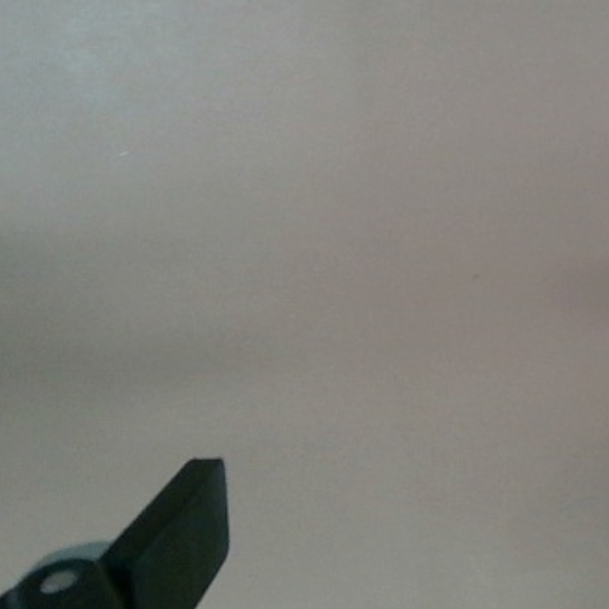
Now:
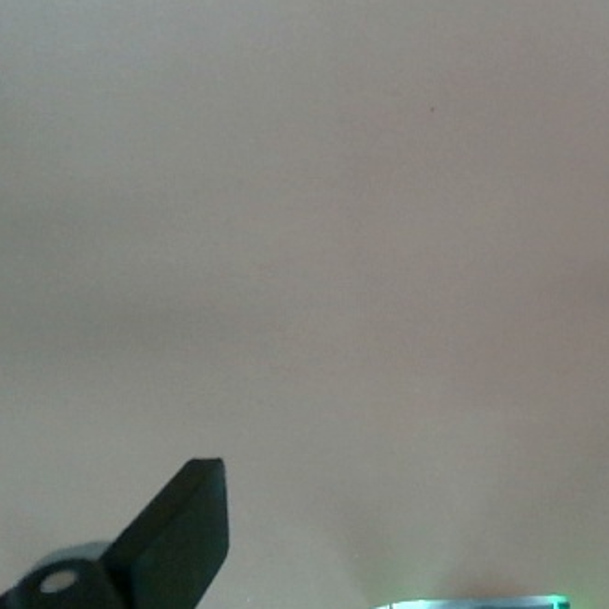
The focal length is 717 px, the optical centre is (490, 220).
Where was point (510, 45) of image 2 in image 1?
[554, 206]
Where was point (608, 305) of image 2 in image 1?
out of view
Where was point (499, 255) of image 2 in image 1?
[549, 412]
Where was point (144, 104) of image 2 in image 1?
[188, 278]
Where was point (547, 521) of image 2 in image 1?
out of view
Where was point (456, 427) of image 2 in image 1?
[511, 587]
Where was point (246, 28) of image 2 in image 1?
[288, 201]
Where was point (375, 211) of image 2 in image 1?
[422, 374]
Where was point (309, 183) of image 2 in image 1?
[354, 349]
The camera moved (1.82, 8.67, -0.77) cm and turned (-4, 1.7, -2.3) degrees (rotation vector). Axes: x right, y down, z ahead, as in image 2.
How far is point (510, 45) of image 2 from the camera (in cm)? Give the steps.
Match in image 1: (554, 206)
Lens distortion: small
Without the rotation = (554, 206) rotated by (4, -1.7, 2.3) degrees = (534, 158)
Parallax in y = 158 − 45 = 113 px
Pixels from centre = 158 − 220 = -62 px
Depth = (focal length × move down − pixels from centre × move ahead) / parallax = (717 × 8.67 − (-62) × (-0.77)) / 113 = (6216.39 − 47.74) / 113 = 6168.65 / 113 = 54.6 cm
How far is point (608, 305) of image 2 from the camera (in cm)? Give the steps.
Match in image 1: out of view, so can't triangulate
Depth ≈ 61.0 cm
